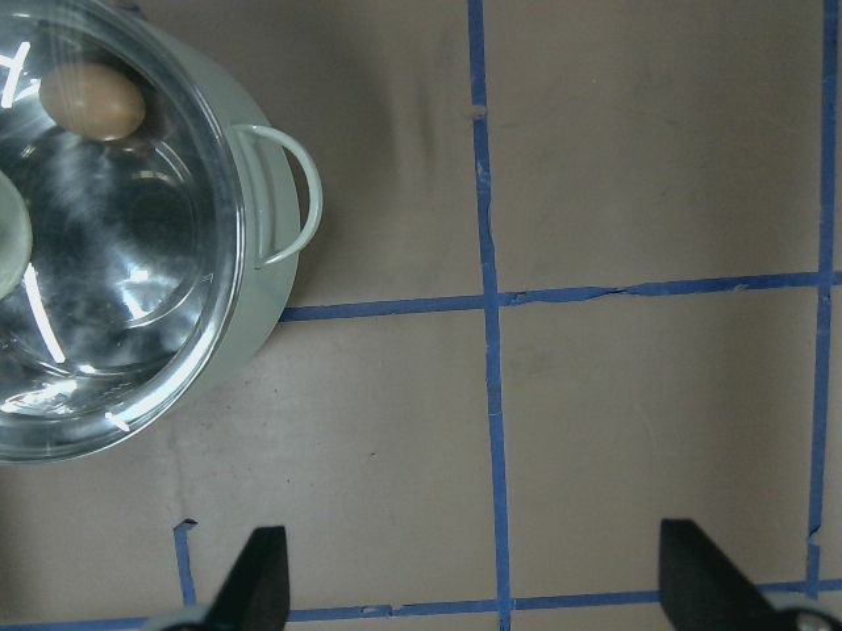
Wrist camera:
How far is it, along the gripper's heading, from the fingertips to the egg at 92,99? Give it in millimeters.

208 millimeters.

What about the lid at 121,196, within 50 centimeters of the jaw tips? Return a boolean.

true

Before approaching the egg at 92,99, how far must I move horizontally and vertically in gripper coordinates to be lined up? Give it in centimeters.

Move the gripper 20.3 centimeters left and 16.0 centimeters up.

